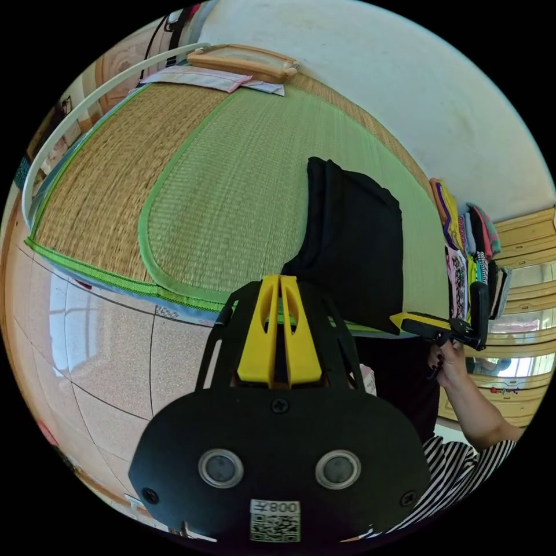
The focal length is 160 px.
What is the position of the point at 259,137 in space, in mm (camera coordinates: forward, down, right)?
(356, -414, -59)

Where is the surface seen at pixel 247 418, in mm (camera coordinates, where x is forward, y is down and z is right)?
(43, 47, -11)

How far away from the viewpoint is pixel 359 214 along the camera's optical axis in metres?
0.429

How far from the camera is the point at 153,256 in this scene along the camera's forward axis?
234mm

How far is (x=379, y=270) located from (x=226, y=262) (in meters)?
0.427

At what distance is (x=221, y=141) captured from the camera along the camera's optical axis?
0.311 meters

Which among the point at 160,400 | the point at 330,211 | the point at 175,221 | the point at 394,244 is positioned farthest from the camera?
the point at 160,400

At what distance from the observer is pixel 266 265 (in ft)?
1.054

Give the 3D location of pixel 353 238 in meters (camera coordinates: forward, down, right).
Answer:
(0.406, -0.117, 0.199)

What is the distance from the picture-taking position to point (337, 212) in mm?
372

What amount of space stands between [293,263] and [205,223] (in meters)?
0.195

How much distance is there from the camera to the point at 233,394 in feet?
0.165

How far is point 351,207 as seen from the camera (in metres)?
0.419

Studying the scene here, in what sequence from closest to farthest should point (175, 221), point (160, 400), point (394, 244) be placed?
1. point (175, 221)
2. point (394, 244)
3. point (160, 400)

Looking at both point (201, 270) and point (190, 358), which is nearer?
point (201, 270)

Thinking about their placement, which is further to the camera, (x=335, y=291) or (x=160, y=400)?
(x=160, y=400)

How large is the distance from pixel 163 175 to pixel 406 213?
0.951 meters

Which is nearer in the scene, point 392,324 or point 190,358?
point 392,324

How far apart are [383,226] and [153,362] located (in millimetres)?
1468

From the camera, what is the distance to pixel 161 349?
0.865 m

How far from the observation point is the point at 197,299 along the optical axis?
0.270 metres

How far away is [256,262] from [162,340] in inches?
40.14

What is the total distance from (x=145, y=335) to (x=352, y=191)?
4.438ft
